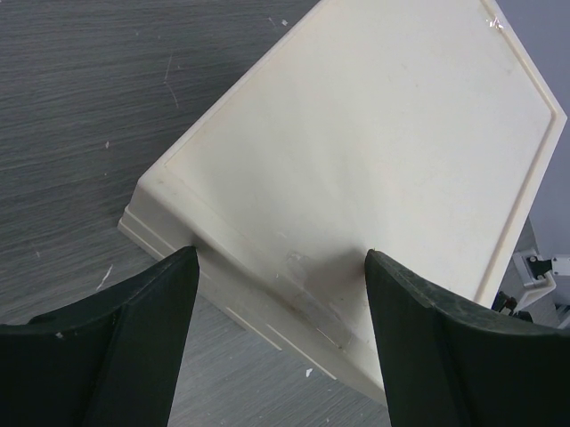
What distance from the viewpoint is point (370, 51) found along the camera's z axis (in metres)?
0.164

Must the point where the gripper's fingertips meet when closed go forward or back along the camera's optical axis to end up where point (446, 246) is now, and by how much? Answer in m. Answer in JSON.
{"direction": "forward", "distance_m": 0.026}

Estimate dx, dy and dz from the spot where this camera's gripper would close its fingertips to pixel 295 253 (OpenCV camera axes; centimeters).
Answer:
(0.6, -0.2, -1.4)

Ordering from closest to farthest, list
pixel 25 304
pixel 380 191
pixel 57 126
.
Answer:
pixel 380 191 → pixel 25 304 → pixel 57 126

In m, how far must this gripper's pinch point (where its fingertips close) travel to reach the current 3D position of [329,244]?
0.022

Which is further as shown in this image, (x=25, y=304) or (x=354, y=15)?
(x=25, y=304)

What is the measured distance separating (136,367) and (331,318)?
0.253 feet

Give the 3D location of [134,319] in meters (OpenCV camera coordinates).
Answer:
(-0.037, 0.026, 0.086)

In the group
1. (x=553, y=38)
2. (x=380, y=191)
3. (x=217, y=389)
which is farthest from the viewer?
(x=553, y=38)

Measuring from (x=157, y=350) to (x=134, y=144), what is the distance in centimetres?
27.9

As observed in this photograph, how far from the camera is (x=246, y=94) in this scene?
0.131 metres

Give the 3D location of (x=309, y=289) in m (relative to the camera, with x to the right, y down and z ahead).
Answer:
(0.009, 0.029, 0.137)

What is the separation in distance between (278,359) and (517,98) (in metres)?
0.324

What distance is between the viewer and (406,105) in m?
0.172

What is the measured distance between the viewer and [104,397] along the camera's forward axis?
73mm

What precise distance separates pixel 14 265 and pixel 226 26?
31.8 centimetres

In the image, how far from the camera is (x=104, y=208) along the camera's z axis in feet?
1.045

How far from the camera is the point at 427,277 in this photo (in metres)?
0.167

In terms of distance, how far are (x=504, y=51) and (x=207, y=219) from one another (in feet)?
0.715

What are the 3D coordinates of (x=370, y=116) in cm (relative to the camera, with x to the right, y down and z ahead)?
(3.9, -4.6, 16.0)

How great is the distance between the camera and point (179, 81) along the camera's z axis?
0.361m

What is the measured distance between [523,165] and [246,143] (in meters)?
0.183

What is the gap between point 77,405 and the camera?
67mm

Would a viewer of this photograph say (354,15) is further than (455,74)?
No

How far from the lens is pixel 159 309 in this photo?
103 millimetres

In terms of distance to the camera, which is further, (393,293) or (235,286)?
(235,286)

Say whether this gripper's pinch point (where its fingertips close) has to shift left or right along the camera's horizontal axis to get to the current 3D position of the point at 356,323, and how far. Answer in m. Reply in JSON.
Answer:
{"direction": "right", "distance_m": 0.032}
